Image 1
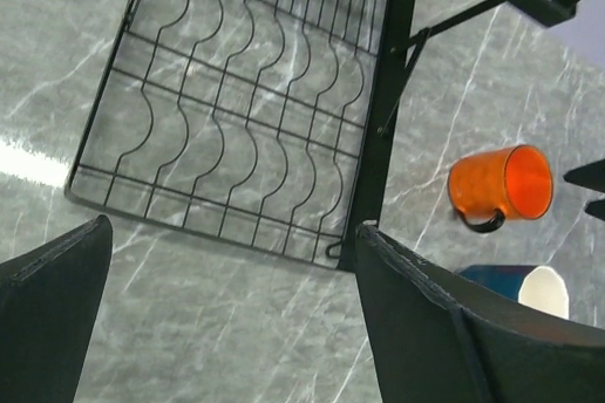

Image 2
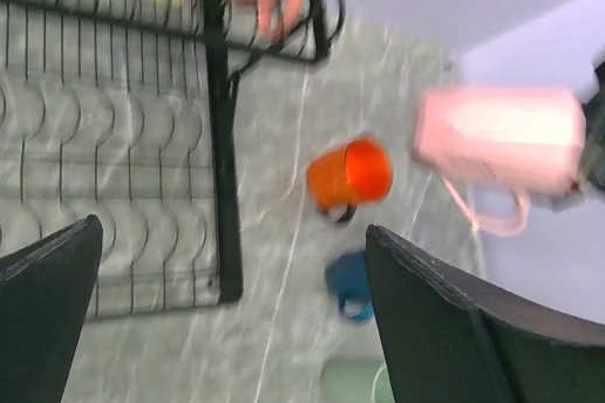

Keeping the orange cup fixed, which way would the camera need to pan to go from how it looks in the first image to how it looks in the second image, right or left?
right
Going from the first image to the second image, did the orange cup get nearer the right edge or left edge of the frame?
left edge
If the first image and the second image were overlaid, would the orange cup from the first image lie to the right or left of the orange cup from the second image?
right
